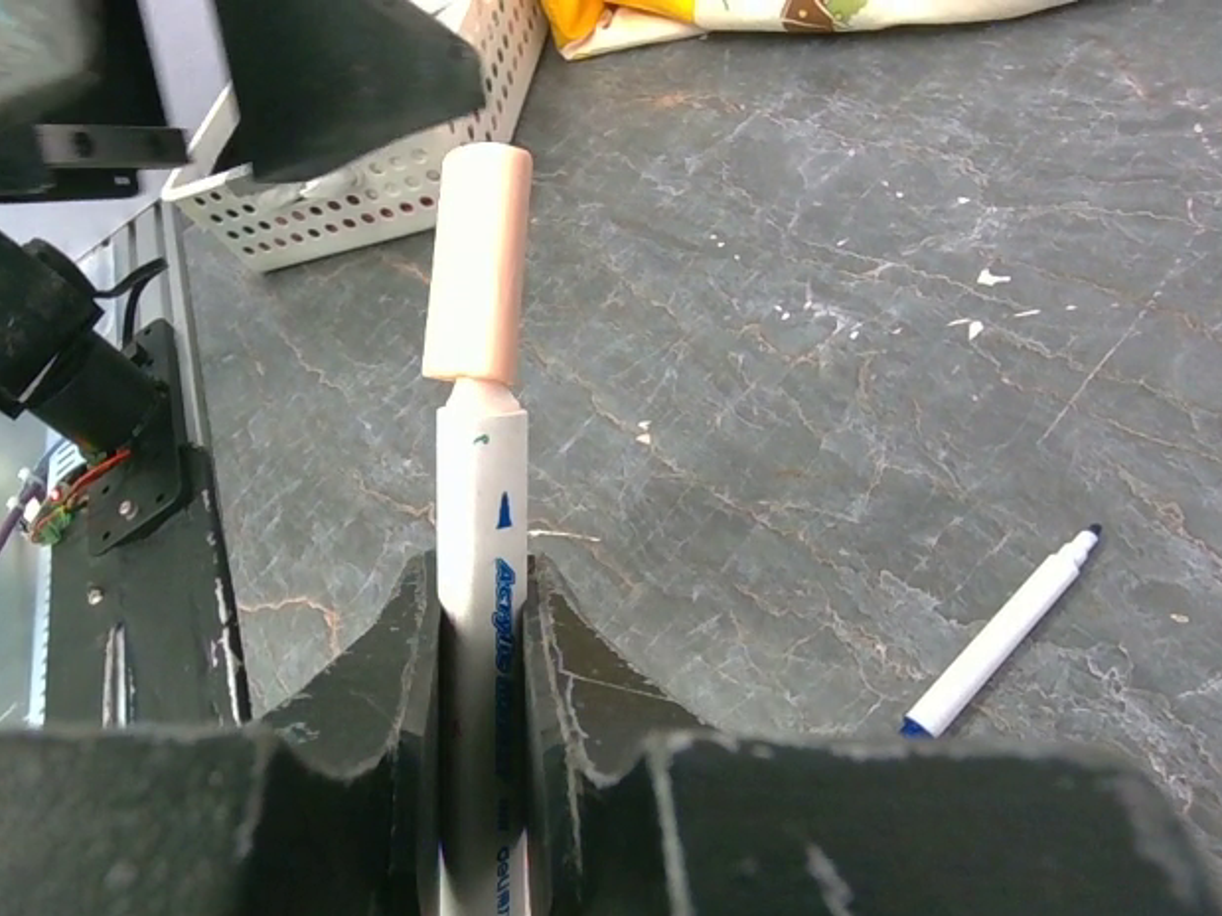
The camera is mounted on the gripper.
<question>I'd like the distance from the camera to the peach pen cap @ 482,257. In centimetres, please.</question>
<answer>11.0 cm</answer>
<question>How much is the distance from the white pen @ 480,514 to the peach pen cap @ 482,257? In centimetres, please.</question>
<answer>3.3 cm</answer>
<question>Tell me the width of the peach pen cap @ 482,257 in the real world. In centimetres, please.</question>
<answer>1.2 cm</answer>
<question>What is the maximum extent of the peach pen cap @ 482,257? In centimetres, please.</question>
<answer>3.1 cm</answer>
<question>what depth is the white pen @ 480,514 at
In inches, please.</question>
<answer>4.4 in</answer>
